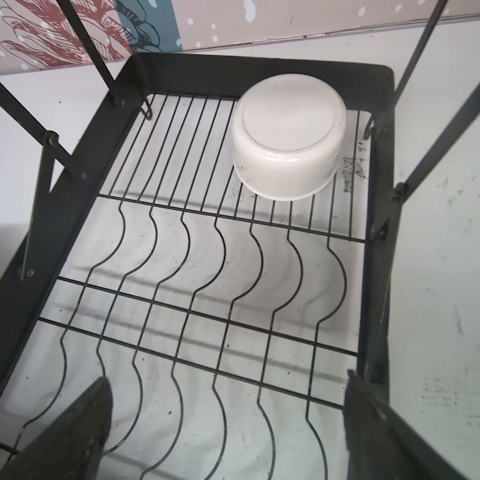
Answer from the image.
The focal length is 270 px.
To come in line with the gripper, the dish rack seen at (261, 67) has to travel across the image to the left.
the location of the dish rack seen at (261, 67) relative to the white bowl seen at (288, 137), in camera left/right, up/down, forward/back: 1.5 centimeters left, 9.0 centimeters up and 6.0 centimeters forward
